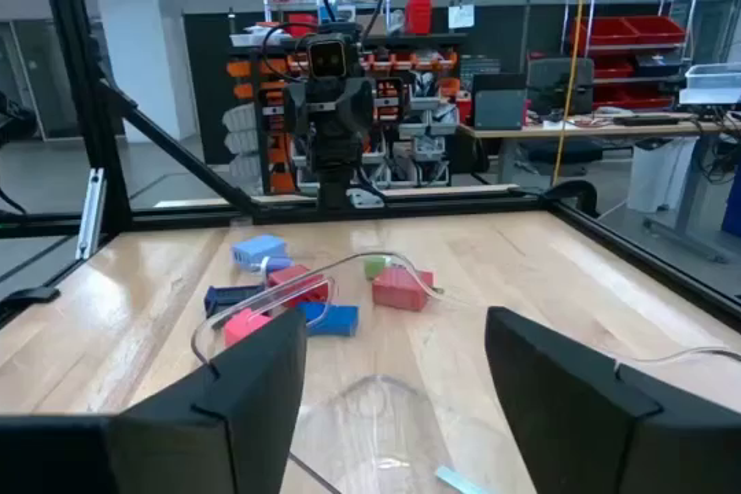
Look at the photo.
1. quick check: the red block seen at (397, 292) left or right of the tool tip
I'm going with right.
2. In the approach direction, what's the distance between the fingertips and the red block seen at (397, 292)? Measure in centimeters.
About 32.0 cm, forward only.
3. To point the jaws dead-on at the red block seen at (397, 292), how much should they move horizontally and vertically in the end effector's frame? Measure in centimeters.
Go 3.6 cm right and 14.8 cm down.
